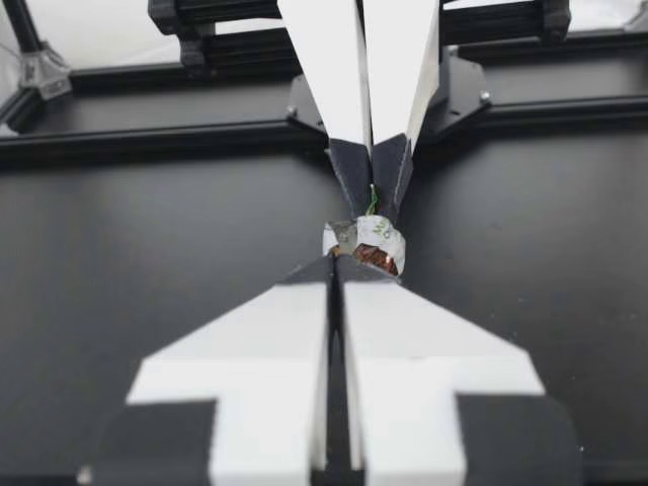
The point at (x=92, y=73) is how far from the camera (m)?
about 0.804 m

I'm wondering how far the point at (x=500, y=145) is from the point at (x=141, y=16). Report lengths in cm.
about 50.7 cm

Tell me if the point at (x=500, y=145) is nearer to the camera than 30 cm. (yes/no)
no

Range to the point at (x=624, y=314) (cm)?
about 41.8 cm

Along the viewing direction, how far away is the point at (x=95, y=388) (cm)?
about 41.8 cm

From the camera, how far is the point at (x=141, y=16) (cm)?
about 82.7 cm

